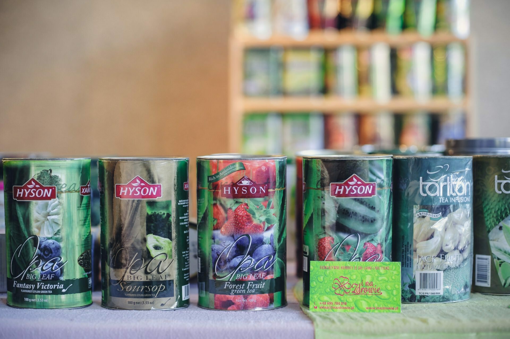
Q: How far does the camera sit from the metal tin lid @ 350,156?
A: 71.5 centimetres
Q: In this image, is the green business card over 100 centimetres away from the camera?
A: no
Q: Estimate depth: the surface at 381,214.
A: 71.9 centimetres
